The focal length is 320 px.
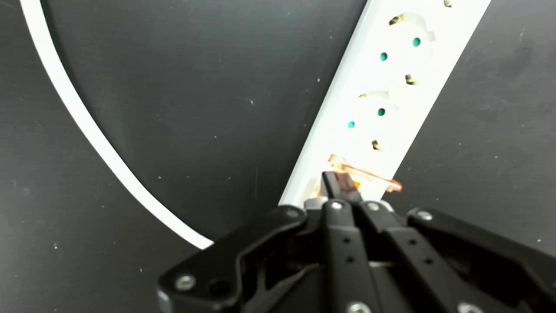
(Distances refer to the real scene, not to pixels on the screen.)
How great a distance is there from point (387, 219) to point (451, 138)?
133 millimetres

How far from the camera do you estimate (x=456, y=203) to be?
0.778 ft

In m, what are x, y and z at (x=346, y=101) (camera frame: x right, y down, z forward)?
(0.039, -0.033, 0.187)

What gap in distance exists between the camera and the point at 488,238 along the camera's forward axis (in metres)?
0.11

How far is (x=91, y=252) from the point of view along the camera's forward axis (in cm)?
24.7

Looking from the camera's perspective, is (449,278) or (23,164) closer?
(449,278)

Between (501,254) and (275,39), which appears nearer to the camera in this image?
(501,254)

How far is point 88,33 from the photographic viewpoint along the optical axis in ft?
0.63

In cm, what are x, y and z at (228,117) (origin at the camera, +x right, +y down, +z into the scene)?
(-3.4, -2.7, 21.2)

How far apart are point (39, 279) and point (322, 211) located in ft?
0.84

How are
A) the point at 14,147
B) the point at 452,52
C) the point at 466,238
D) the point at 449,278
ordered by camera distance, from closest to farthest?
the point at 449,278
the point at 466,238
the point at 452,52
the point at 14,147

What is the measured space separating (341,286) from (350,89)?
0.13m

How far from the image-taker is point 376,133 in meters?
0.19

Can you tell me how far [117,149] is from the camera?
0.22 metres

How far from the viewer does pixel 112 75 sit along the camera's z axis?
20.2 centimetres

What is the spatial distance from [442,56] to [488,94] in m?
0.06

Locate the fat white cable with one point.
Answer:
(100, 145)

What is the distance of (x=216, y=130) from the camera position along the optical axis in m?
0.21
